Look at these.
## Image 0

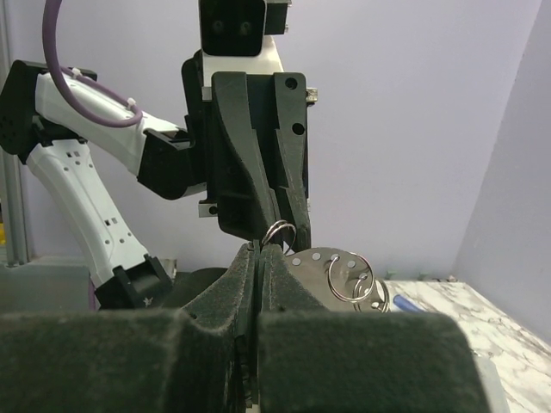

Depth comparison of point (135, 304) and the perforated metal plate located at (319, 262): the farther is point (135, 304).
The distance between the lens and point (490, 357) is 61 centimetres.
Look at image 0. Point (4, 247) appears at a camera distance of 68 centimetres.
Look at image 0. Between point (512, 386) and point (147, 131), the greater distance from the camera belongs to point (512, 386).
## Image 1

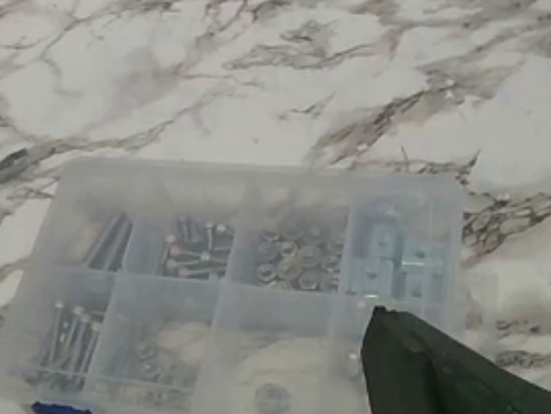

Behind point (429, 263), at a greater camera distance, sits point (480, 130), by 9 centimetres.
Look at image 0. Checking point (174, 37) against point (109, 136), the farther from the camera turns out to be point (174, 37).
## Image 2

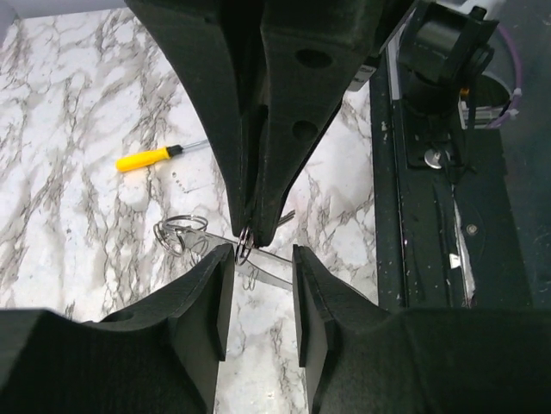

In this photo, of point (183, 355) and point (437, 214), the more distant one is point (437, 214).
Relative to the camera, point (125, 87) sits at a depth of 56 centimetres.
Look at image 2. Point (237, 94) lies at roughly 9 centimetres from the camera.
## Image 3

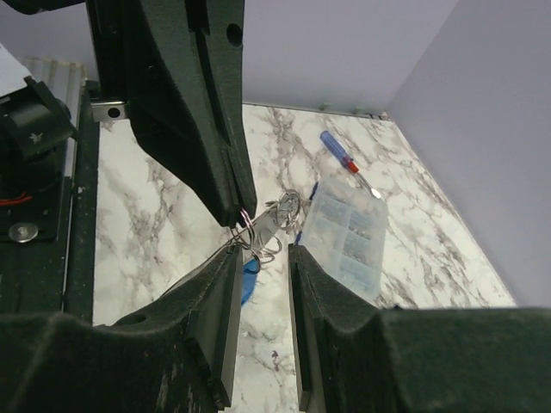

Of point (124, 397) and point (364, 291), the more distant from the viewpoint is point (364, 291).
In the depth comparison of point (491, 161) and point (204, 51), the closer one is point (204, 51).
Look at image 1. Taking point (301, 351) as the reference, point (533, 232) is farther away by 6 centimetres.
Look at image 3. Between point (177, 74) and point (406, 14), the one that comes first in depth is point (177, 74).
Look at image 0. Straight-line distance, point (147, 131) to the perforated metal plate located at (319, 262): 25 centimetres.
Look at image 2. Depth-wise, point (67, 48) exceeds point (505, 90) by 18 centimetres.
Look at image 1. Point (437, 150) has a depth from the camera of 45 centimetres.
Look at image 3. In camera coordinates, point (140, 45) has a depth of 14 centimetres.
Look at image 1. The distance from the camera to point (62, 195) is 41 centimetres.
